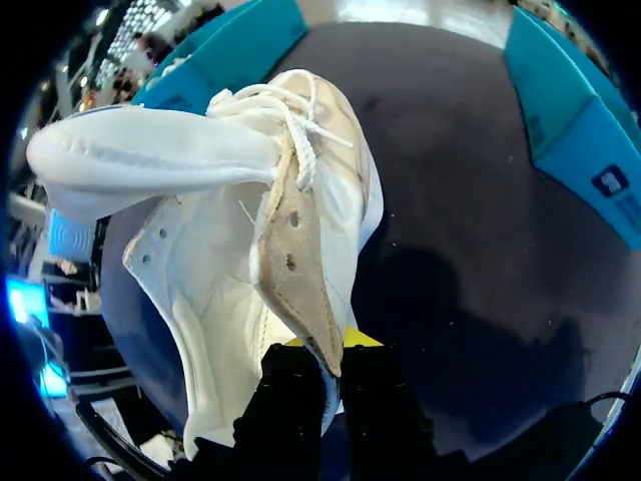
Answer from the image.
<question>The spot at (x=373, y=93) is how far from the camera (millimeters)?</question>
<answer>211 mm</answer>
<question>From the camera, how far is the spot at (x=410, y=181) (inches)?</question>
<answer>7.3 in</answer>
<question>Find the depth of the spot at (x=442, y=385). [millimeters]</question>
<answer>149 mm</answer>
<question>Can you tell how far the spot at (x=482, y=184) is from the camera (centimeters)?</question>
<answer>16.7 cm</answer>
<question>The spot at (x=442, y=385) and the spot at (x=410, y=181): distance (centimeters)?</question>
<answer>20.0 cm</answer>
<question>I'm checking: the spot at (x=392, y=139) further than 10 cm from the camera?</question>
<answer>yes</answer>
